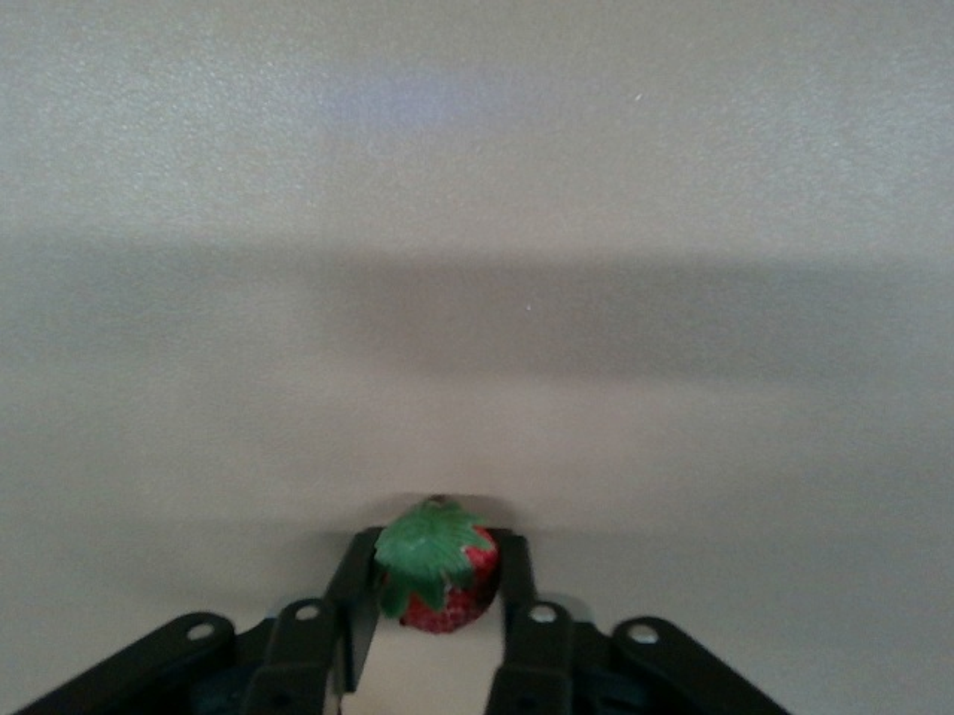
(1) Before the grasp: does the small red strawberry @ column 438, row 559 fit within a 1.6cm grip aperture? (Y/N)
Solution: N
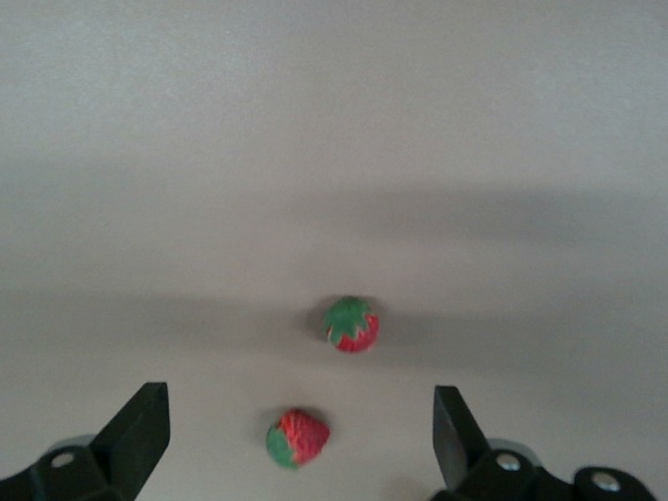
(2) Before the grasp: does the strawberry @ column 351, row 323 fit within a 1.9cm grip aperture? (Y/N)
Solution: N
